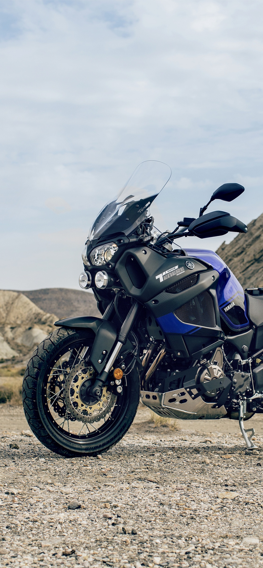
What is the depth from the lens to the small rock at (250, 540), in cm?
271.1
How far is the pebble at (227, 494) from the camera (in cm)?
352.5
